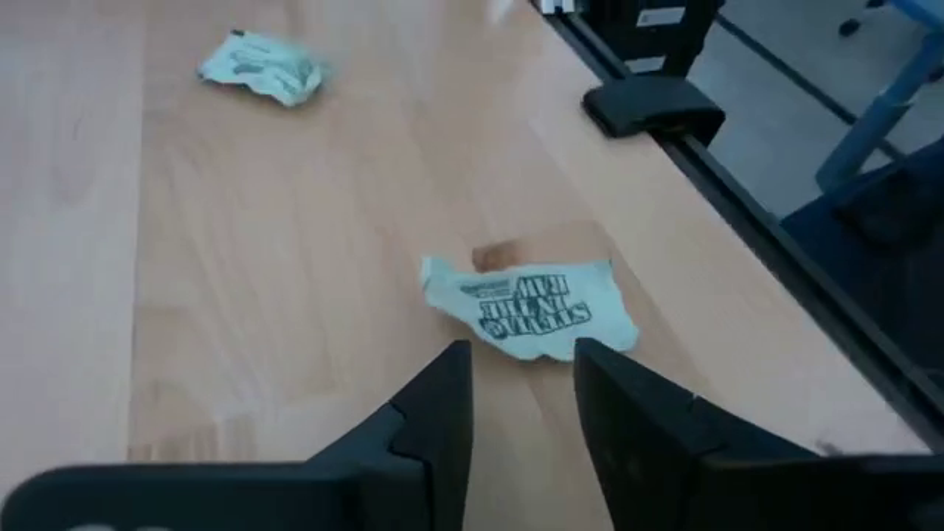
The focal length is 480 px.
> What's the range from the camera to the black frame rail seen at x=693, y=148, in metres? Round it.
roughly 0.18 meters
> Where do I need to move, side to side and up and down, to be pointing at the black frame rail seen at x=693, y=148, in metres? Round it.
right by 0.07 meters / up by 0.04 meters
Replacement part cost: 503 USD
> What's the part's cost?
503 USD
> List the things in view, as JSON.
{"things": ["two pale green printed wrappers or packets", "wooden tabletop", "dark gripper fingers", "black rail along the table edge", "black clamp-like part on the rail", "black equipment with white labels", "blue leg-like post", "grey floor", "dark cable or line on the floor"]}
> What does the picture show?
A dark two-fingered gripper is poised over a light wooden tabletop with two crumpled pale green printed wrappers or packets on it.
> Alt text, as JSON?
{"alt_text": "Dark gripper fingers above a wooden table with two crumpled pale green packets"}
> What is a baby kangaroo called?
A joey
